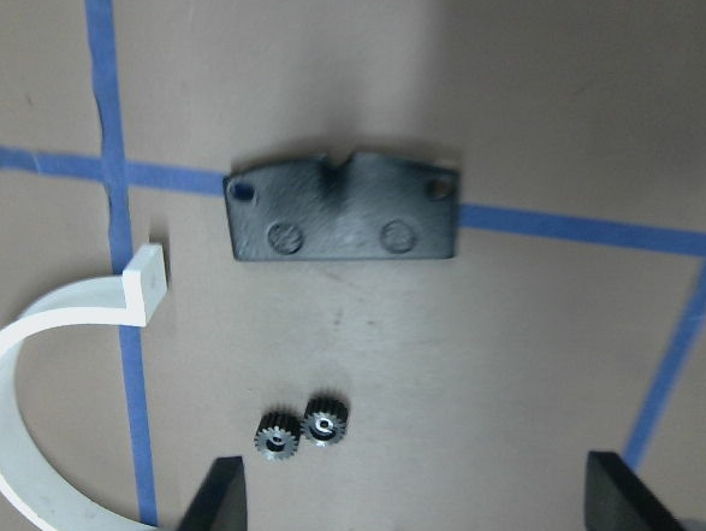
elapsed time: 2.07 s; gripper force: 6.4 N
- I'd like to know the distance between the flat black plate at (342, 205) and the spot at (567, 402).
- 13.4 centimetres
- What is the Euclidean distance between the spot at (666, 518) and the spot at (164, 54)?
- 18.1 centimetres
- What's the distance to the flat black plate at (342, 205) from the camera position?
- 19.3 centimetres
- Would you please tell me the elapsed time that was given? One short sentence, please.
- The elapsed time is 2.07 s.
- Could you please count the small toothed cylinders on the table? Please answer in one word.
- Two
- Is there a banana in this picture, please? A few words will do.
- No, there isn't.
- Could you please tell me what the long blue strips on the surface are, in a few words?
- Strips of blue tape
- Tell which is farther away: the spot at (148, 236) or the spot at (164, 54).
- the spot at (148, 236)
